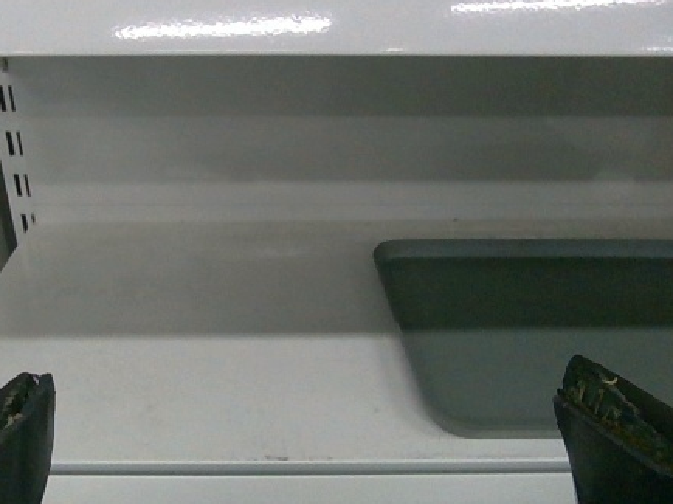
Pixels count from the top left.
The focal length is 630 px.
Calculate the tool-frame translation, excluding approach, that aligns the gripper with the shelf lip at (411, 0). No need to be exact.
Right: 6 centimetres, up: 3 centimetres.
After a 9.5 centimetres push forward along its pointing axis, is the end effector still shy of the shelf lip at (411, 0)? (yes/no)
Yes.
